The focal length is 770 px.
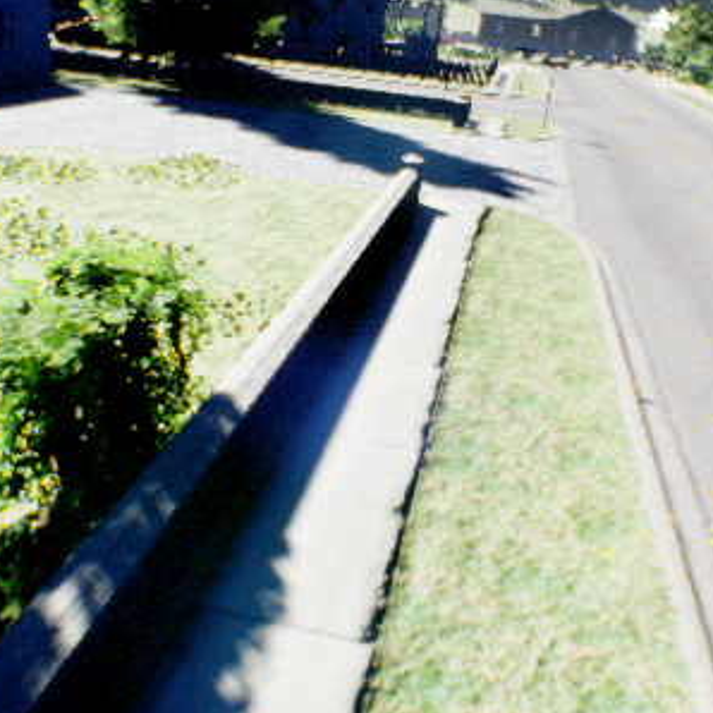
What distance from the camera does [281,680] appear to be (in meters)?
4.70

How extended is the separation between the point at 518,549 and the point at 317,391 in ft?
8.97

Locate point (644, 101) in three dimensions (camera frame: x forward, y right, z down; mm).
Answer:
(44688, 17752, -15800)

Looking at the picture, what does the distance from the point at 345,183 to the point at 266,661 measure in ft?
43.6

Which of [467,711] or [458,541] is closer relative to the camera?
[467,711]

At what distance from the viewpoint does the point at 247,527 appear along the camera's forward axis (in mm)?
5872

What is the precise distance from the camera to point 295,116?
25248 millimetres

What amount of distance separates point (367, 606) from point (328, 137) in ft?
61.2

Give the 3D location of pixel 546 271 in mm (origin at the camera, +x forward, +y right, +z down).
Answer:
(12018, 3053, -1420)

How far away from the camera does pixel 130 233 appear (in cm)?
1215

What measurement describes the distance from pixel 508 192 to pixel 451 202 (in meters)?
2.24

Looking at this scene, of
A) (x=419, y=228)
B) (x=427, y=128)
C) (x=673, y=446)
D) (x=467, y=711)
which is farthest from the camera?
(x=427, y=128)

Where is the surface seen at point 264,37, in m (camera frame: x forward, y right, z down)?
(27.98, -3.48, -12.28)

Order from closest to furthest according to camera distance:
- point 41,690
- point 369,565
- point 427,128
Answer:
point 41,690
point 369,565
point 427,128

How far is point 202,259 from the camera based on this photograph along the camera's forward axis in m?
11.2

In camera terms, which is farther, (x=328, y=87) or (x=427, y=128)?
(x=328, y=87)

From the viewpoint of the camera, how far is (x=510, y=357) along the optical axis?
8.94 metres

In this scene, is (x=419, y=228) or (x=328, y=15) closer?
(x=419, y=228)

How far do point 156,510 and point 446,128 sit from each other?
77.5ft

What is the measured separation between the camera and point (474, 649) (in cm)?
501

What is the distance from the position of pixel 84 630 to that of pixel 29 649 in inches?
11.0

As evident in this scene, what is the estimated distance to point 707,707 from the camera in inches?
187

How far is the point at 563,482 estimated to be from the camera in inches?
265
